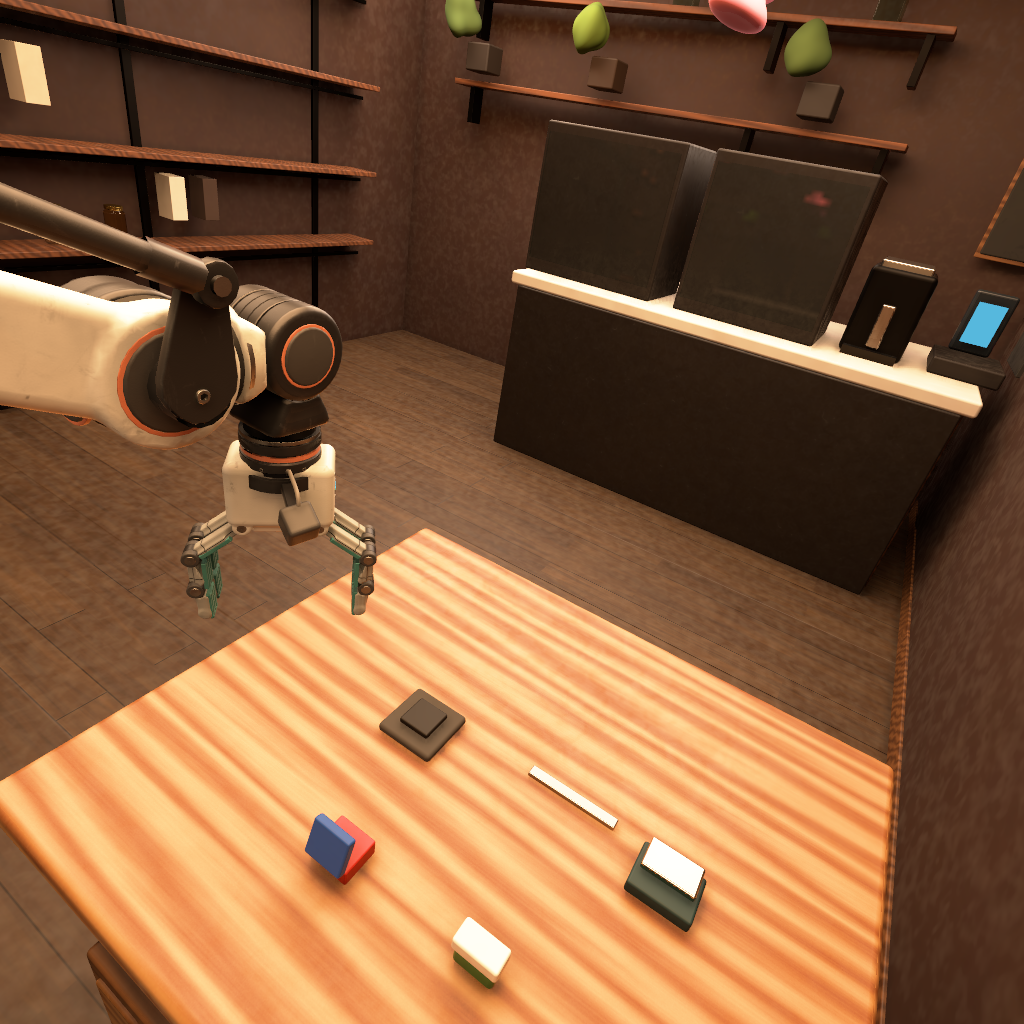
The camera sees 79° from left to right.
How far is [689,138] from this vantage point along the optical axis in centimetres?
398.4

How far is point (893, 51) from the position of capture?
332.6 cm

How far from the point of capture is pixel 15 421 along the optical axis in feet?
10.619

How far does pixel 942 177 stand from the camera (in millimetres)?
3405

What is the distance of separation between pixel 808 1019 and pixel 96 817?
895mm

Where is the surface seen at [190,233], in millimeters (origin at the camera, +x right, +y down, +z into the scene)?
(-1971, -1708, 3788)

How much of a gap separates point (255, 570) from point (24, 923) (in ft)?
4.390

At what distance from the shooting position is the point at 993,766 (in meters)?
1.455

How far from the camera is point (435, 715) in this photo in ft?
3.186

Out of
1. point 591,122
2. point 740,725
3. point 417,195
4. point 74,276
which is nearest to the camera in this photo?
point 740,725

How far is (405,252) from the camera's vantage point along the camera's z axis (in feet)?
17.813

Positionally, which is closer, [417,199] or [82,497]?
[82,497]

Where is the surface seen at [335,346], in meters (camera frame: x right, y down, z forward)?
(-0.134, -0.125, 0.467)

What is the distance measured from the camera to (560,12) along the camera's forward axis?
4.117 m

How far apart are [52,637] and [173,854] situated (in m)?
1.734

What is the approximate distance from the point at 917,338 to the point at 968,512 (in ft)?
5.040

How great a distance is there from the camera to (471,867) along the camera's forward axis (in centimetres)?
80.4

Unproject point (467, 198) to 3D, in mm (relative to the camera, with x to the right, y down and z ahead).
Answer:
(-358, -2519, 4964)

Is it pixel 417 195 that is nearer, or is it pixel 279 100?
pixel 279 100

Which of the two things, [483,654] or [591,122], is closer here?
[483,654]

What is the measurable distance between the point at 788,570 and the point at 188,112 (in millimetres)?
4177

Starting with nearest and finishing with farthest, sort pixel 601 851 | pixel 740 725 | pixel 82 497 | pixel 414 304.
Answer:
pixel 601 851, pixel 740 725, pixel 82 497, pixel 414 304

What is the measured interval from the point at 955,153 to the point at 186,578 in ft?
14.380
